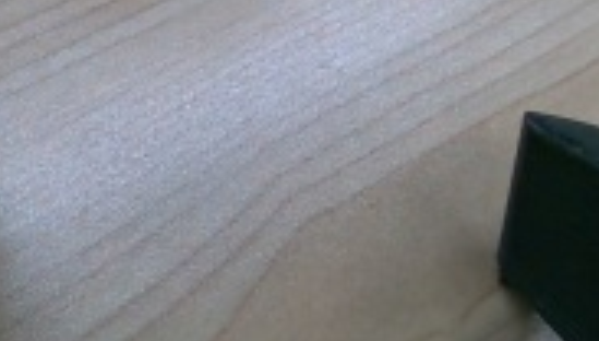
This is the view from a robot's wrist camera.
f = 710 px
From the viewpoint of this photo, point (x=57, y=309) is 9.4 cm away.
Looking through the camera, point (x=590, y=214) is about 8.4 cm away.
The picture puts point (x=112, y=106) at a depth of 10.8 cm.
